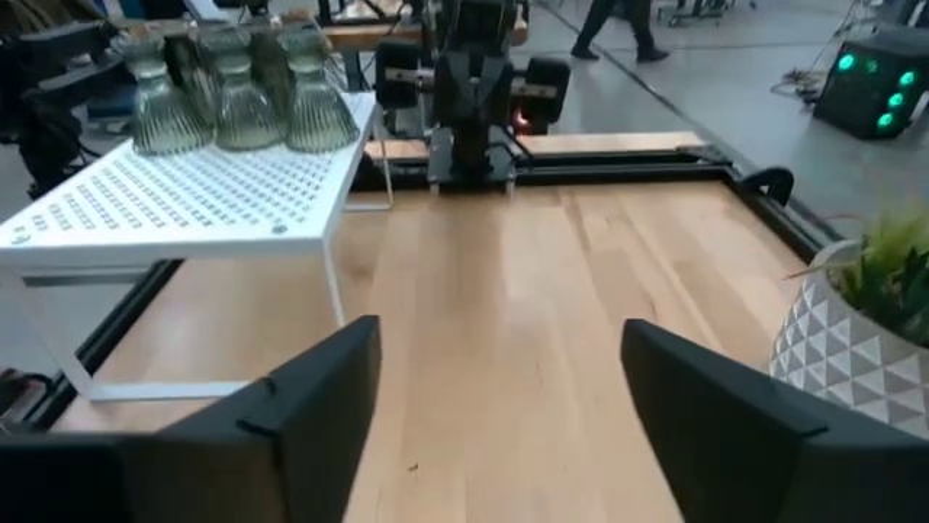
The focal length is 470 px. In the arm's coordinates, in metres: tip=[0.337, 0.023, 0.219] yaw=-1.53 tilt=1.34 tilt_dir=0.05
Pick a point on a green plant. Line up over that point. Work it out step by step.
Green plant: at (878, 281)
Spot straight below the gripper: below the image
Error right in the image ~ 0.229 m
Error up in the image ~ 0.140 m
Image right, in the arm's axes = (cos(yaw), sin(yaw)) = (cos(-1.53), sin(-1.53)) = (0.041, -0.999)
Image up, in the arm's axes = (-sin(yaw), cos(yaw)) = (0.999, 0.041)
Move = error right * image right + error up * image up = 0.229 * (0.041, -0.999) + 0.140 * (0.999, 0.041) = (0.149, -0.223) m
Target = tip + move = (0.337, 0.023) + (0.149, -0.223) = (0.486, -0.200) m
Distance to move = sqrt(0.149**2 + (-0.223)**2) = 0.268 m
Lined up before moving (within 0.02 m)? 0.268 >= 0.02, so no
